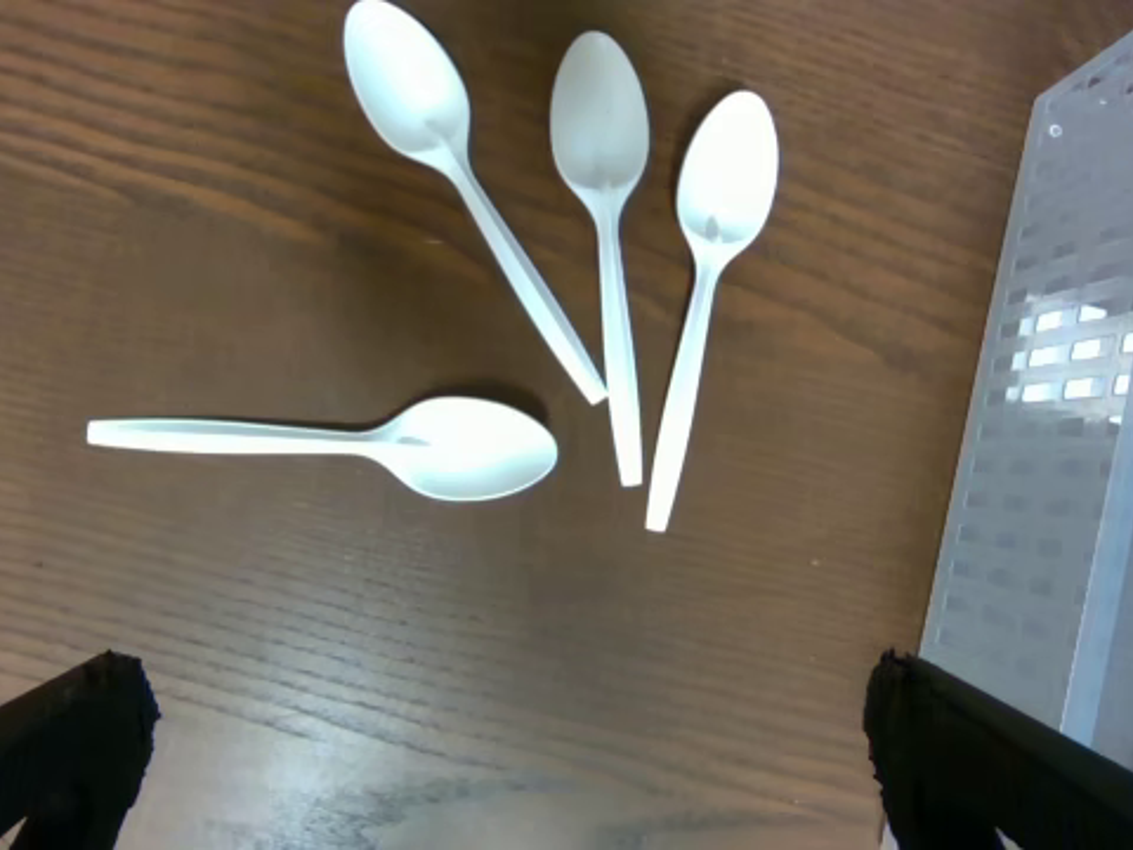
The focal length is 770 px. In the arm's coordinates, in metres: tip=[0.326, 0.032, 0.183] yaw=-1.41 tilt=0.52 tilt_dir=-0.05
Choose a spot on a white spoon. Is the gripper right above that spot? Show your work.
White spoon: at (466, 449)
Where the gripper would land: (438, 541)
Error right in the image ≈ 0.010 m
Error up in the image ≈ 0.034 m
Image right, in the arm's axes = (cos(yaw), sin(yaw)) = (cos(-1.41), sin(-1.41)) = (0.160, -0.987)
Image up, in the arm's axes = (-sin(yaw), cos(yaw)) = (0.987, 0.160)
Move = error right · image right + error up · image up = 0.010 · (0.160, -0.987) + 0.034 · (0.987, 0.160) = (0.035, -0.004) m
New position = tip + move = (0.326, 0.032) + (0.035, -0.004) = (0.361, 0.028) m
Length of the move = √(0.035² + (-0.004)²) = 0.035 m
Lined up (within 0.02 m)? 0.035 ≥ 0.02, so no
